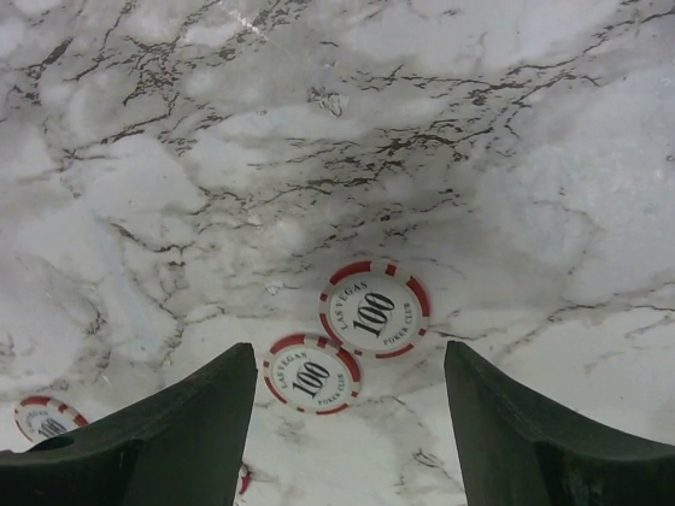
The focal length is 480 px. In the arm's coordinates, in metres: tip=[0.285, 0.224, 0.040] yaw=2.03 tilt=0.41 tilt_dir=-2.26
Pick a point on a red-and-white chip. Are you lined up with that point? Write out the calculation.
Red-and-white chip: at (375, 306)
Where the gripper would land: (365, 309)
Gap right in the picture ≈ 0.003 m
Gap up in the picture ≈ 0.002 m
Picture right, in the arm's axes = (cos(yaw), sin(yaw)) = (cos(2.03), sin(2.03)) = (-0.443, 0.896)
Picture up, in the arm's axes = (-sin(yaw), cos(yaw)) = (-0.896, -0.443)
Move = gap right × picture right + gap up × picture up = 0.003 × (-0.443, 0.896) + 0.002 × (-0.896, -0.443) = (-0.003, 0.002) m
Goal = tip + move = (0.285, 0.224) + (-0.003, 0.002) = (0.282, 0.226) m
Length of the move = √((-0.003)² + 0.002²) = 0.004 m
Lined up (within 0.02 m)? 0.004 < 0.02, so yes
